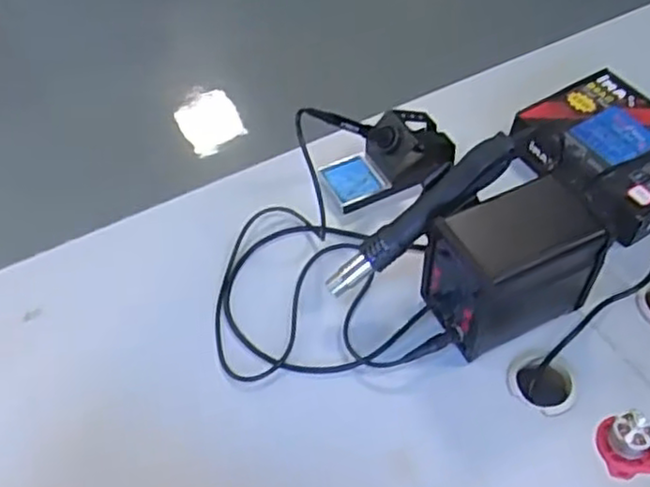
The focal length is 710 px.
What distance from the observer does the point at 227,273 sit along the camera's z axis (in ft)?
2.636

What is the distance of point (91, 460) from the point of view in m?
0.668

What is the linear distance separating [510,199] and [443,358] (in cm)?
17.4

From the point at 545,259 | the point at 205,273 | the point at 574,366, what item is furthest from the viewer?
the point at 205,273

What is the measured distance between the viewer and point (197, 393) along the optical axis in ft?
2.353

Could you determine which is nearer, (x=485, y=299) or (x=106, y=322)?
(x=485, y=299)

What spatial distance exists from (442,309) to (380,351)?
0.252 ft

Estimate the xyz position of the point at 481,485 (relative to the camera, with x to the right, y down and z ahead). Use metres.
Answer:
(0.142, 0.220, 0.643)

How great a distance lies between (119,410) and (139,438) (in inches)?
1.64

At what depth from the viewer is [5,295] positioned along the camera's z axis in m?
0.793

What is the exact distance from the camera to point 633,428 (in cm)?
46.8

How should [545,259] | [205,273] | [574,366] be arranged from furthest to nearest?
1. [205,273]
2. [574,366]
3. [545,259]

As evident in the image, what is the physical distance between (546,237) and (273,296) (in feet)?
0.986

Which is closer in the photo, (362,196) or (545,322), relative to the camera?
(545,322)

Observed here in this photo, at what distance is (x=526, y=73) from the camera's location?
3.271 ft

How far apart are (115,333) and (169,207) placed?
172mm

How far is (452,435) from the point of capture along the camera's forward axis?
0.667 meters

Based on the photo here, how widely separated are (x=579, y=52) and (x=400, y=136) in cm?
35.9

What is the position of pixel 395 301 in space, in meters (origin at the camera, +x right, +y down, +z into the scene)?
(0.077, 0.063, 0.777)

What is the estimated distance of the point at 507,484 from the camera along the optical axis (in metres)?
0.642

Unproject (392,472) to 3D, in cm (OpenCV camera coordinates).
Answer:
(6.2, 21.1, 65.7)

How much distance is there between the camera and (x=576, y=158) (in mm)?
802
